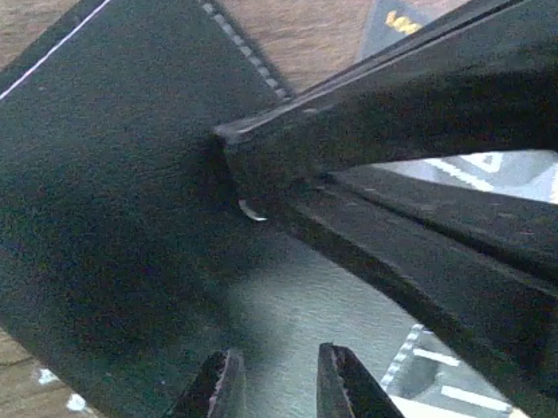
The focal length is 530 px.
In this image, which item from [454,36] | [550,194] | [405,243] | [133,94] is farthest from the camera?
[550,194]

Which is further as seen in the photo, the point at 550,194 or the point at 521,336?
the point at 550,194

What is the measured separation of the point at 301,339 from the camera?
0.127m

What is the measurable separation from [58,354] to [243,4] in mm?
91

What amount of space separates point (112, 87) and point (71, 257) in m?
0.034

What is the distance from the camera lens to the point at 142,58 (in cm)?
10.5

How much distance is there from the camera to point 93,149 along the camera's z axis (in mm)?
102

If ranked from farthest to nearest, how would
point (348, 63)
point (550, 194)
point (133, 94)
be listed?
point (550, 194), point (348, 63), point (133, 94)

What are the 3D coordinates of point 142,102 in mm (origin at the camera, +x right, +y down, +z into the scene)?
(-28, -22, 105)

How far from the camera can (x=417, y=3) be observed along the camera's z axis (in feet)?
0.502

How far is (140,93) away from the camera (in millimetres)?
105

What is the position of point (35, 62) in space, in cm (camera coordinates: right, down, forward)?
(-4.5, -2.7, 9.6)

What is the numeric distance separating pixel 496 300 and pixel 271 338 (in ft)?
0.203

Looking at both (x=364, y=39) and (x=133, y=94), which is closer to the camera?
(x=133, y=94)

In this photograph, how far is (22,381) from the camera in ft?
0.353

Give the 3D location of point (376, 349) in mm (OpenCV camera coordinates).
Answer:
(25, 37, 139)

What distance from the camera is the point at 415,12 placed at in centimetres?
15.2

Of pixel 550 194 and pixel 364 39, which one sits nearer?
pixel 364 39

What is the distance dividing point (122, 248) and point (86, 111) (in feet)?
0.092

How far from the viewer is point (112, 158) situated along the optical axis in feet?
0.340

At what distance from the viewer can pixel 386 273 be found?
8.3cm

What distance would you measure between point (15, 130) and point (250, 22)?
6.3 centimetres
